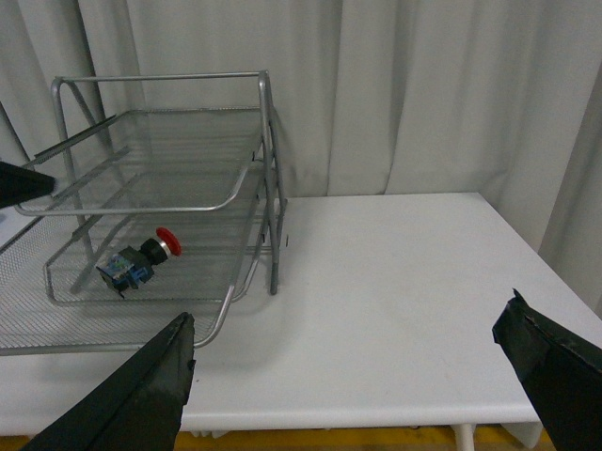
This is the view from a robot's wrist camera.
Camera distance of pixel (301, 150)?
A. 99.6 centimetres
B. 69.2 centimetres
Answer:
B. 69.2 centimetres
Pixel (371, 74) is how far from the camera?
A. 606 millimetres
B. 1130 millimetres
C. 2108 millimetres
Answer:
A. 606 millimetres
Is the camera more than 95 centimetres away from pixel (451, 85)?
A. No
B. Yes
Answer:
A. No
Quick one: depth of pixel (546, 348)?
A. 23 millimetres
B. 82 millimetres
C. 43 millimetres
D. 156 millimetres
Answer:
B. 82 millimetres
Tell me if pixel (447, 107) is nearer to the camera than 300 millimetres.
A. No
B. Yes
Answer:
A. No
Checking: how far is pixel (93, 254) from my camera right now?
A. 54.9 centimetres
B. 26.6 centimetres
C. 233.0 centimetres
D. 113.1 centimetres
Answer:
A. 54.9 centimetres
